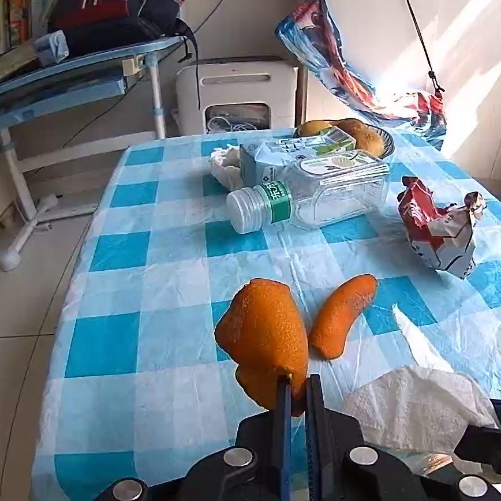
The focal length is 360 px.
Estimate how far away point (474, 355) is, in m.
0.23
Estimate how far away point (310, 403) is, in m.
0.10
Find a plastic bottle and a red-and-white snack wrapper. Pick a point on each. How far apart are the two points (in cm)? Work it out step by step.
Plastic bottle: pixel (321, 191), depth ≈ 31.0 cm
Red-and-white snack wrapper: pixel (440, 235), depth ≈ 27.2 cm
Offset across the image ≈ 10.5 cm
Depth offset = 31.0 - 27.2 = 3.8 cm
Straight-line distance = √(offset across the image² + depth offset²) = √(10.5² + 3.8²) = 11.2 cm
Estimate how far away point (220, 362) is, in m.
0.23
